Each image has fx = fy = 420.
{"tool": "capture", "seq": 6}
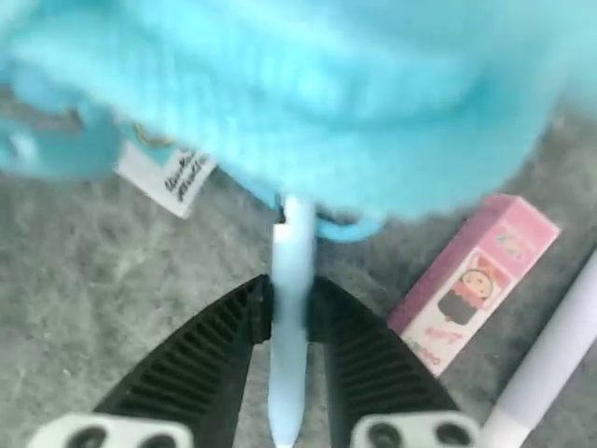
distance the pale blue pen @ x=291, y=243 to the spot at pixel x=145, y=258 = 4 cm
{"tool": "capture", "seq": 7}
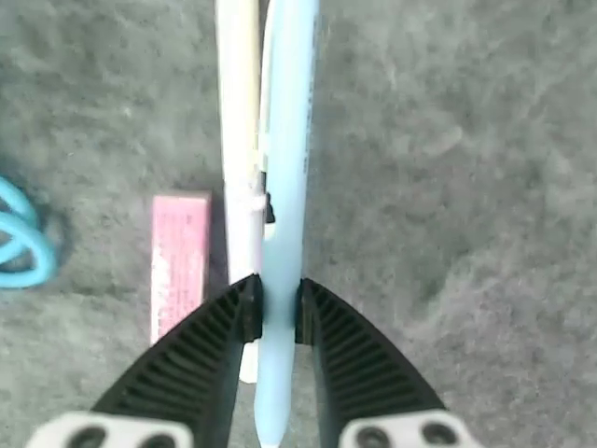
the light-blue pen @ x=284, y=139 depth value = 11 cm
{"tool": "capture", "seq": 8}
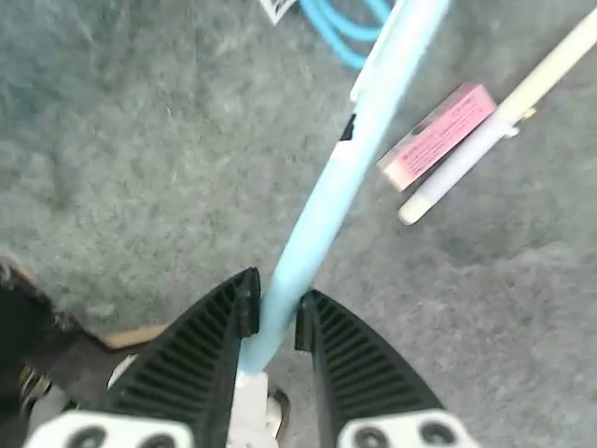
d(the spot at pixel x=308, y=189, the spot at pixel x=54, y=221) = 14 cm
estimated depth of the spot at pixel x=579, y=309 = 25 cm
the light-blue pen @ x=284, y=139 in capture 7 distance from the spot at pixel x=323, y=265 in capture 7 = 5 cm
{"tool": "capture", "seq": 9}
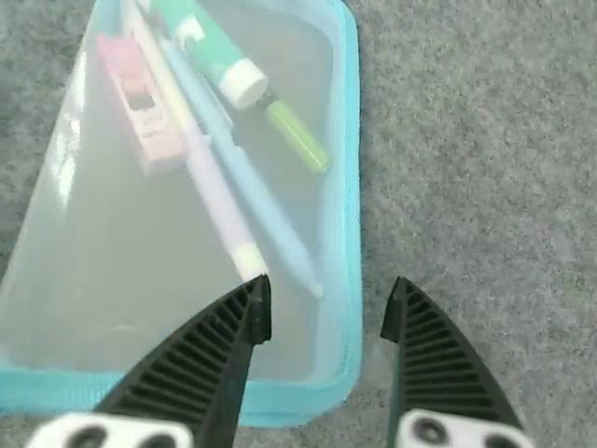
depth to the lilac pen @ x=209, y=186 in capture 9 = 20 cm
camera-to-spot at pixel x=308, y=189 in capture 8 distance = 22 cm
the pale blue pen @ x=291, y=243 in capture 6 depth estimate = 12 cm
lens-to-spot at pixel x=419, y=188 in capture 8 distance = 22 cm
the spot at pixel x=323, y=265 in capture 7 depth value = 15 cm
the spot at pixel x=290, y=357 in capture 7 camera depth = 13 cm
